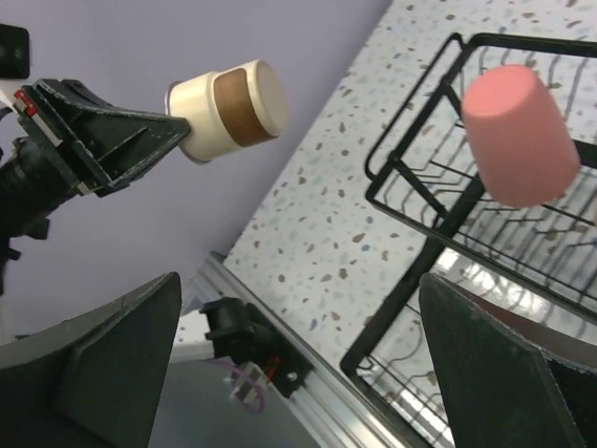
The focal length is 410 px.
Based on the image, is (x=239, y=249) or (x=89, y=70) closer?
(x=89, y=70)

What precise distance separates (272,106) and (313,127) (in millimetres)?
571

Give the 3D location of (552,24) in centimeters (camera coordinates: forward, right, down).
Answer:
(65.1, 40.3, -31.7)

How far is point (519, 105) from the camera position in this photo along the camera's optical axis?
288 millimetres

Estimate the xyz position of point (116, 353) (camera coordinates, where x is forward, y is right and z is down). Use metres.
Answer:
(0.098, -0.043, 0.031)

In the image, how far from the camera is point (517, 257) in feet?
1.770

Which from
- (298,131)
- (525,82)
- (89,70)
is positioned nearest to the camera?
(525,82)

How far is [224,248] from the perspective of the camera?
0.950m

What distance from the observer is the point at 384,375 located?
56.9cm

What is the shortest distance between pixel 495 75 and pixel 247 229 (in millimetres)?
658

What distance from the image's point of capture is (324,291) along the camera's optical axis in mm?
709

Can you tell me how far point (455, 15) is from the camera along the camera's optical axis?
0.786m

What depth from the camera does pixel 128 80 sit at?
69.9cm

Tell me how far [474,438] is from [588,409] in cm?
4.7

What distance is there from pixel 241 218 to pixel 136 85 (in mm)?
358

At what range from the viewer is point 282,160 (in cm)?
95.2

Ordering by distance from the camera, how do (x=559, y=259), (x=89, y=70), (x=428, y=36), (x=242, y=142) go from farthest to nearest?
(x=428, y=36)
(x=89, y=70)
(x=559, y=259)
(x=242, y=142)

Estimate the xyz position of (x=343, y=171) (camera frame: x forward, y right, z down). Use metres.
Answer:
(0.798, 0.087, -0.101)

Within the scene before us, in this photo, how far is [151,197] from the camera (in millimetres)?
802

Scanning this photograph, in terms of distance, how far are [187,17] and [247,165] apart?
0.306 metres

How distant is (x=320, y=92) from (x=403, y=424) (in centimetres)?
70.3

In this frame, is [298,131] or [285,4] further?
[298,131]

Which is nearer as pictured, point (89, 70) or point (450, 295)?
point (450, 295)
